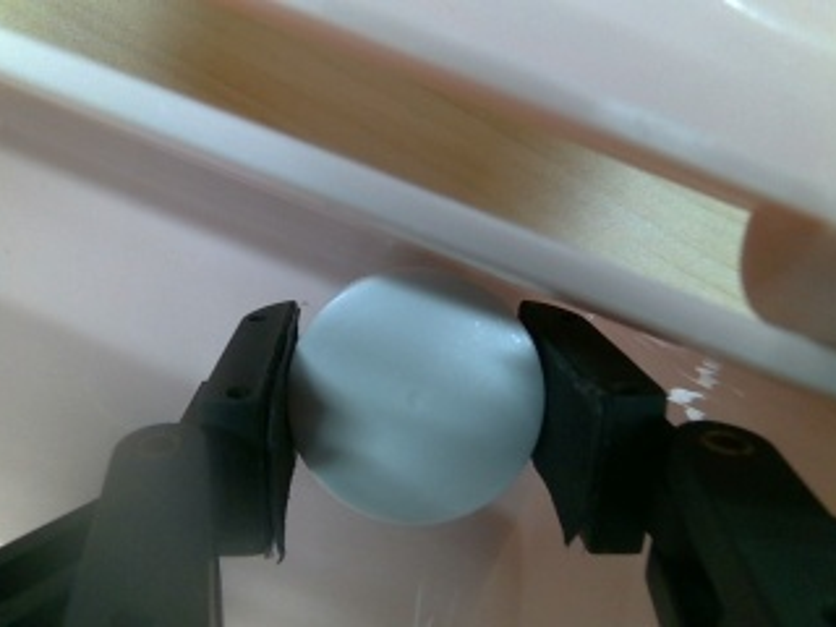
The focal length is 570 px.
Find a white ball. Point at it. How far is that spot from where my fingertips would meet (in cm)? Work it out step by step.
Where the fingertips would meet: pixel (404, 345), depth ≈ 11.2 cm
White ball: pixel (416, 395), depth ≈ 8.7 cm
Ahead = object depth - fingertip depth = 8.7 - 11.2 = -2.5 cm
Right of the fingertips ≈ 0.0 cm
Down from the fingertips ≈ 0.6 cm
Distance = sqrt(ahead^2 + right^2 + down^2) = sqrt((-2.5)^2 + 0.0^2 + 0.6^2) = 2.6 cm
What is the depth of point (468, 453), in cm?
8.7
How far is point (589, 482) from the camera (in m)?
0.075
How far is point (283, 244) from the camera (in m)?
0.167
